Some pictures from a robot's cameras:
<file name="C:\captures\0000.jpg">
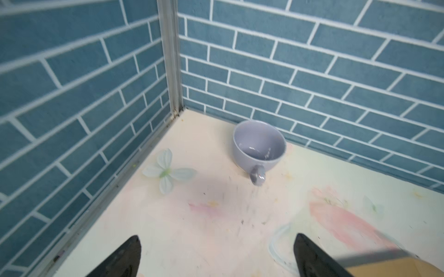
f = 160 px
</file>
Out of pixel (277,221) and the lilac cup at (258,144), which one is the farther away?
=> lilac cup at (258,144)
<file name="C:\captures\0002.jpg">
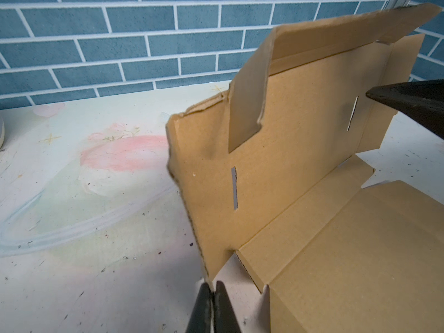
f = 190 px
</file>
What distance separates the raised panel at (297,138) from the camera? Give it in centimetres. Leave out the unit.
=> 17.4
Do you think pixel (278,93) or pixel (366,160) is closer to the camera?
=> pixel (278,93)
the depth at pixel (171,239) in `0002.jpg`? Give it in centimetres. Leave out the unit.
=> 19.7
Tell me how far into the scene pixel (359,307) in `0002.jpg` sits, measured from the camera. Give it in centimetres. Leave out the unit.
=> 16.3
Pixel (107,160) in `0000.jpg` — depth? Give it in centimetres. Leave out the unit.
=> 34.0
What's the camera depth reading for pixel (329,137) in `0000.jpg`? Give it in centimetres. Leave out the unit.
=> 44.7
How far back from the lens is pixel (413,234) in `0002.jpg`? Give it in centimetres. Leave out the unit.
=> 22.0
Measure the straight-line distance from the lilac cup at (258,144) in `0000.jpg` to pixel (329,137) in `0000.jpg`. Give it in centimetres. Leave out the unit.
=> 21.8
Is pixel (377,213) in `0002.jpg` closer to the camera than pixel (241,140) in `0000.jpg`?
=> yes
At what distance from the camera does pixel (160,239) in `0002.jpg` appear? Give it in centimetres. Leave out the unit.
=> 19.6
